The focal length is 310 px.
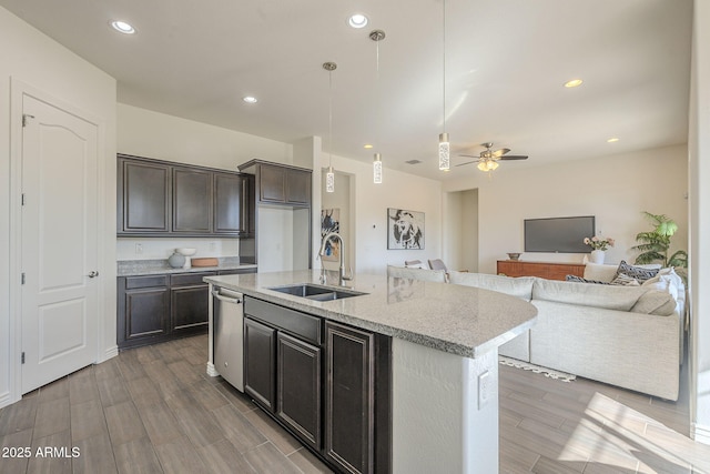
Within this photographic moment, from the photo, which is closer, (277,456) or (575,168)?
(277,456)

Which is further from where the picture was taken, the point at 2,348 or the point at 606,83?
the point at 606,83

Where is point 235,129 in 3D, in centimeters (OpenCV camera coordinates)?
(-185, -167, 488)

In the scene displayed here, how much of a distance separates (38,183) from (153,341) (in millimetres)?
2010

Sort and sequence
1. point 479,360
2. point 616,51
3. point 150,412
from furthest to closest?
point 616,51 → point 150,412 → point 479,360

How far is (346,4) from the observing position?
90.0 inches

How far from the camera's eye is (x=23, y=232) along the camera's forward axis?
250 cm

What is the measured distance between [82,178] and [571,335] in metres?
4.80

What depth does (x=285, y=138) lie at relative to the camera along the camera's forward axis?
5289 mm

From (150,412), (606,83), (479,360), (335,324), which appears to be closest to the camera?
(479,360)

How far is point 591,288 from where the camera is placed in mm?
2850

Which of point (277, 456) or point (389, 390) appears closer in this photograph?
point (389, 390)

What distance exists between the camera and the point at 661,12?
2.36m

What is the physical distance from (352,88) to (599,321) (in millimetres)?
3338

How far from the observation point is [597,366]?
271cm

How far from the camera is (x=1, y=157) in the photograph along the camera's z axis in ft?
7.72

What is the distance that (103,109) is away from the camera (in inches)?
128

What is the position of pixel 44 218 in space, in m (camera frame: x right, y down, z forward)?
(-2.63, -0.16, 2.66)

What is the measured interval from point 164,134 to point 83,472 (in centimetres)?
391

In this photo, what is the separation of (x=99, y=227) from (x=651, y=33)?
5311mm

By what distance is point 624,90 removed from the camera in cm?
357

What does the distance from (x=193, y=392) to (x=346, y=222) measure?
189 inches

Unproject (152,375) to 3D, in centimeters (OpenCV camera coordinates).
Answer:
(-183, 125, 284)
